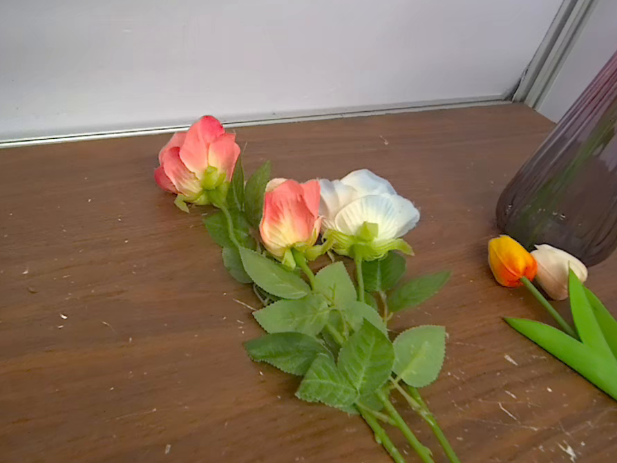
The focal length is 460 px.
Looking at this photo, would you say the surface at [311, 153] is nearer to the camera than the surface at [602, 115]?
nope
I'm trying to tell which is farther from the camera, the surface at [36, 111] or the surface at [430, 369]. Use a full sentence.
Out of the surface at [36, 111] and the surface at [430, 369], the one further from the camera is the surface at [36, 111].
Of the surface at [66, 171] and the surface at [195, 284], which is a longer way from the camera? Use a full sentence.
Comparing how far the surface at [66, 171] and the surface at [195, 284] are from the camera, the farther is the surface at [66, 171].
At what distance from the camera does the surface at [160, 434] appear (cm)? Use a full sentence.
The z-distance from the camera to the surface at [160, 434] is 25.6cm.
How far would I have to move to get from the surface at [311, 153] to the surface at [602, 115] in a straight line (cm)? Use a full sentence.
The surface at [602, 115] lies at a distance from the surface at [311, 153] of about 25.7cm.
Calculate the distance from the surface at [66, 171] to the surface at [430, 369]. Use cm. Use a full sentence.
In the real scene, the surface at [66, 171] and the surface at [430, 369] are separated by 34.6cm, point to point.
